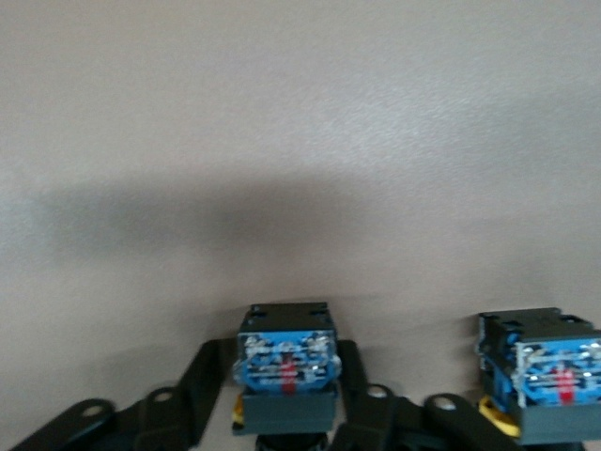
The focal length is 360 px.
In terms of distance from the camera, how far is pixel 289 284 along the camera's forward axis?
0.15 metres

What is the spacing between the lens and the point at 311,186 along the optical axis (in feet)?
0.47

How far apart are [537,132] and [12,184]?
0.21 m

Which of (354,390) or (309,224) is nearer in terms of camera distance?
(354,390)

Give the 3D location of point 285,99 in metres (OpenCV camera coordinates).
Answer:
(-0.007, -0.048, 0.138)

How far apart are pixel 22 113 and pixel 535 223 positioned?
0.20 metres

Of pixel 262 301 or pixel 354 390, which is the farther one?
pixel 262 301

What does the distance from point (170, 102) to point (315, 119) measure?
0.183ft

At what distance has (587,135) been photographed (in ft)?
0.46

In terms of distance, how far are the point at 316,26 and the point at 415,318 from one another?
12.0 centimetres

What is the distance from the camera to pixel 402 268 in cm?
14.7

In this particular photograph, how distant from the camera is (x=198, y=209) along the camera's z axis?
0.14 meters

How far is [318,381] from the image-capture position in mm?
123

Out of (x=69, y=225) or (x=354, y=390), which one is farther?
(x=69, y=225)

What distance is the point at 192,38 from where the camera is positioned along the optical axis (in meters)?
0.14

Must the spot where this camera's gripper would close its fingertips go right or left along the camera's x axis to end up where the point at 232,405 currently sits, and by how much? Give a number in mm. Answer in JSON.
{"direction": "left", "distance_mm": 19}

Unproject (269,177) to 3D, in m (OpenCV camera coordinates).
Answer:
(-0.013, -0.019, 0.142)

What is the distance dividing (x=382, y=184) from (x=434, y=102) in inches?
1.43

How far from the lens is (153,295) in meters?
0.15

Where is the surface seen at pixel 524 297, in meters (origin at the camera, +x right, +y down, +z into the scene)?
(0.091, 0.029, 0.148)

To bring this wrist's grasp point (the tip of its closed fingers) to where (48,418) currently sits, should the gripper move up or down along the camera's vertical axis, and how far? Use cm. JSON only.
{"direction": "down", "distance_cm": 2.3}

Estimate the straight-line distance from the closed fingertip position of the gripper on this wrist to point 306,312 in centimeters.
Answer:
4.0

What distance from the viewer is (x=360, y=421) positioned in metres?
0.10

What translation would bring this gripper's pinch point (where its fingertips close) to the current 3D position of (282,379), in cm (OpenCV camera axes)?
(0.4, -0.8, -4.1)

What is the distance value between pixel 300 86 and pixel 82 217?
100 millimetres
